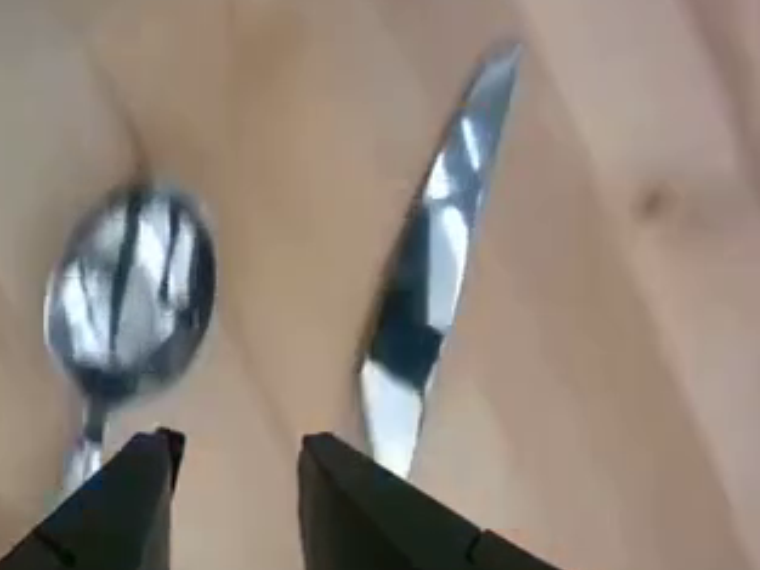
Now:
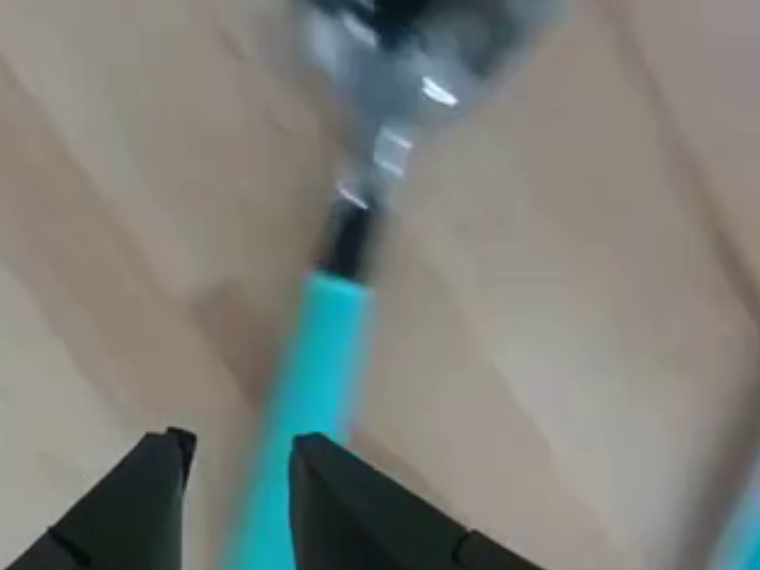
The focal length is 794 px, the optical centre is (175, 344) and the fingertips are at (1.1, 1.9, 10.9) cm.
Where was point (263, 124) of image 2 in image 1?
[25, 389]
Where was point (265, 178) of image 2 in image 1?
[25, 424]
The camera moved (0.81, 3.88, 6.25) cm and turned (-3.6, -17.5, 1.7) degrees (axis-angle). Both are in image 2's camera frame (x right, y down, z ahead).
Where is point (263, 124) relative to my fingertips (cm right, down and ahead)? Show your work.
In image 1: (25, 389)
Lens distortion: small
Without the rotation = (25, 389) rotated by (3.6, 17.5, -1.7) degrees = (270, 339)
Disparity in y = 339 - 124 = 215 px
Pixels from centre = 339 - 344 = -5 px
Depth = (focal length * move down - pixels from centre * move ahead) / disparity = (794 * 3.88 - (-5) * 6.25) / 215 = (3080.72 - (-31.25)) / 215 = 3111.97 / 215 = 14.5 cm
Right of the camera = (x - centre x) * depth / focal length = (263 - 175) * 14.5 / 794 = 1.6 cm
Down from the camera = (y - centre y) * depth / focal length = (124 - 344) * 14.5 / 794 = -4.0 cm
Offset = (right, down, depth) - fingertips = (1.6, -4.0, 14.5) - (1.1, 1.9, 10.9) = (0.5, -5.9, 3.6) cm
Between the fingers? no
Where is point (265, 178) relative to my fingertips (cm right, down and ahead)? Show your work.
In image 1: (25, 424)
Lens distortion: small
Without the rotation = (25, 424) rotated by (3.6, 17.5, -1.7) degrees = (272, 374)
Disparity in y = 374 - 178 = 196 px
Pixels from centre = 374 - 344 = 30 px
Depth = (focal length * move down - pixels from centre * move ahead) / disparity = (794 * 3.88 - 30 * 6.25) / 196 = (3080.72 - 187.5) / 196 = 2893.22 / 196 = 14.8 cm
Right of the camera = (x - centre x) * depth / focal length = (265 - 175) * 14.8 / 794 = 1.7 cm
Down from the camera = (y - centre y) * depth / focal length = (178 - 344) * 14.8 / 794 = -3.1 cm
Offset = (right, down, depth) - fingertips = (1.7, -3.1, 14.8) - (1.1, 1.9, 10.9) = (0.6, -5.0, 3.9) cm
Between the fingers? no
